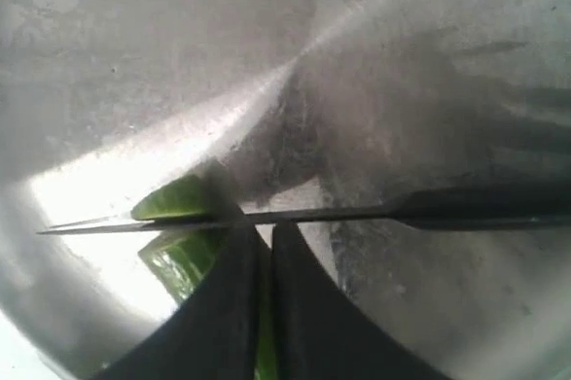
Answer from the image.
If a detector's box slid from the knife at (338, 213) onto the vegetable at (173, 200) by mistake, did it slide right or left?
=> Left
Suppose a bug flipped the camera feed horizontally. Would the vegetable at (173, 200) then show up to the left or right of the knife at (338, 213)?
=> Right
